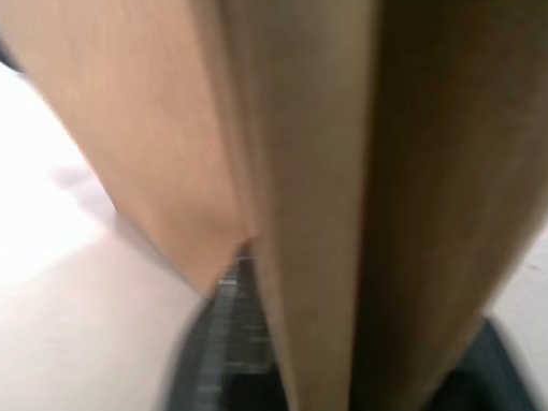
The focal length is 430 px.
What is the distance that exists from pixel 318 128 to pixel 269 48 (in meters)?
0.011

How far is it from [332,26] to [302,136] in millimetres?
13

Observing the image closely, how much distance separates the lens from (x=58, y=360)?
14.1cm

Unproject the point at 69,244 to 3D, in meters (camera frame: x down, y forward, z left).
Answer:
(0.018, 0.196, 0.094)

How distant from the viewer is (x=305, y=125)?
0.168 feet

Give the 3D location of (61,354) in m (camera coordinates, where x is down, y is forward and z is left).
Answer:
(0.050, 0.143, 0.071)

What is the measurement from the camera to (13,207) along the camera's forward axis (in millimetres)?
223

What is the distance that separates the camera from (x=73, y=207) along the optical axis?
8.74 inches

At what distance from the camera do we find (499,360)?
5.8cm

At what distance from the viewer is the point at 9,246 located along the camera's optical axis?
196mm

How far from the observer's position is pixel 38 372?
13.7 centimetres

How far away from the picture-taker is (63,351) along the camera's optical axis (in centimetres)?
14.4

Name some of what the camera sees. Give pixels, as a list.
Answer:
- paper (316, 222)

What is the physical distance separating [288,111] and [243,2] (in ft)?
0.044
